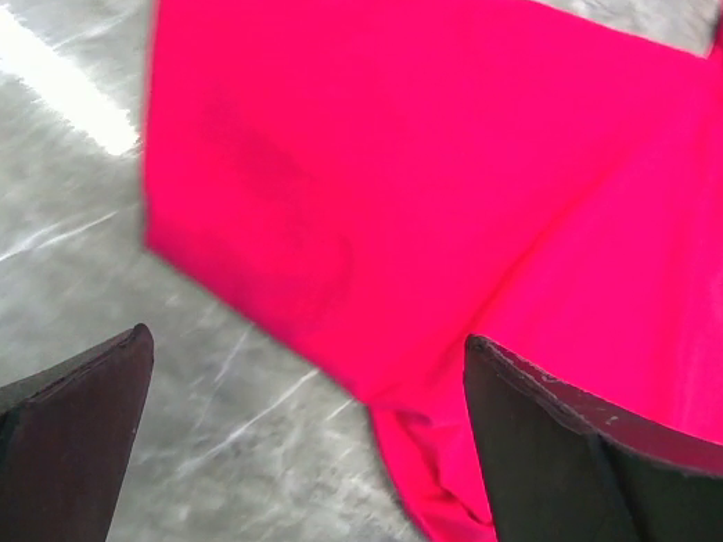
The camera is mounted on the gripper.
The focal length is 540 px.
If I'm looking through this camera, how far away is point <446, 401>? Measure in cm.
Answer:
31.9 cm
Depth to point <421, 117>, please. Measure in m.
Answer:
0.311 m
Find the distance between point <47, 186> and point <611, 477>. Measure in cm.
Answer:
23.0 cm
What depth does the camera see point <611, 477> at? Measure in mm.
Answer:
73 mm
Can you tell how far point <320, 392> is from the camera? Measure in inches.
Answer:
12.0 in
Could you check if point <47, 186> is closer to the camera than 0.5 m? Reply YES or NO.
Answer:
YES
